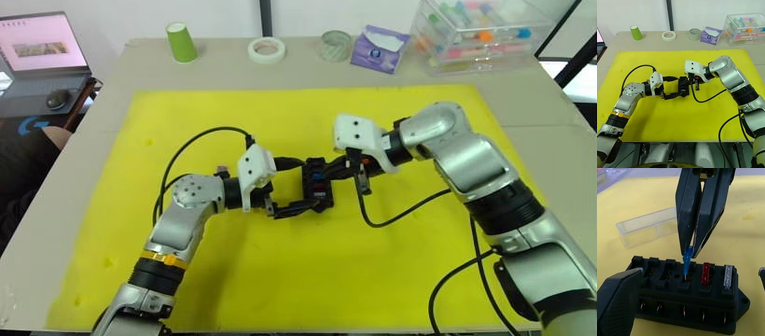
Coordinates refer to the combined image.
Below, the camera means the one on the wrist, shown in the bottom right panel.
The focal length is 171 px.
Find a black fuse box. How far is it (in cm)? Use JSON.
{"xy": [676, 308], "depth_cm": 12.7}
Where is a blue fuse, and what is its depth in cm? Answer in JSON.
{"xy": [687, 262], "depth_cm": 11.8}
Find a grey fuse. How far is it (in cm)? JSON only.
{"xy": [728, 275], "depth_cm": 11.9}
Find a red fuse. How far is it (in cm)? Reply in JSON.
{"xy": [706, 272], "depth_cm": 12.4}
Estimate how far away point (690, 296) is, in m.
0.117
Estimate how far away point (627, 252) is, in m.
0.209
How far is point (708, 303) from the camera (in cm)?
11.5
